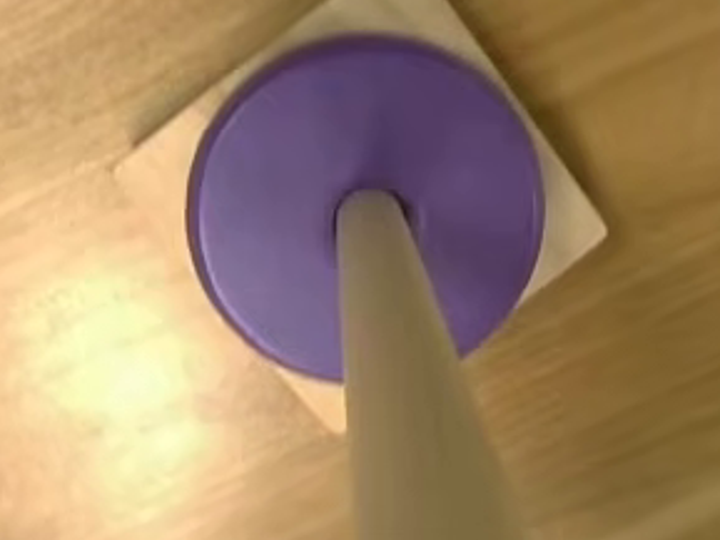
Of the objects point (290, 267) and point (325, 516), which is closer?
point (290, 267)

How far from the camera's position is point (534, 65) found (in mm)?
237

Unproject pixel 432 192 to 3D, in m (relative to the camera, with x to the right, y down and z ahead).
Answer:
(0.015, -0.016, 0.202)

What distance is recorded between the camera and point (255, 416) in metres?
0.259

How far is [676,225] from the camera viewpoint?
250 millimetres

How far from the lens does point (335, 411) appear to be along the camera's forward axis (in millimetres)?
241

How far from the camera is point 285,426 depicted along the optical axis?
0.853 feet

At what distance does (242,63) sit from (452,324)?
8.1 centimetres

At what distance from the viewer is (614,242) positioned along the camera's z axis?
0.821 feet

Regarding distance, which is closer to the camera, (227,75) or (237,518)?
(227,75)

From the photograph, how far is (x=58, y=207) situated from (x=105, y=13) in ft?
0.159

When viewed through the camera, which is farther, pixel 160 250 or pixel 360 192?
pixel 160 250

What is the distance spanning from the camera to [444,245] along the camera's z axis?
0.205 metres

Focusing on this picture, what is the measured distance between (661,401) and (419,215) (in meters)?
0.104

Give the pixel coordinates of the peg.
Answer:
(414, 474)

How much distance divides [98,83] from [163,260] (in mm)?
46

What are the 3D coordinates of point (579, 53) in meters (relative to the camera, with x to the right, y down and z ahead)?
(0.054, -0.054, 0.237)

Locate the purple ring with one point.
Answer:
(267, 197)

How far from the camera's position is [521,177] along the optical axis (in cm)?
20.3
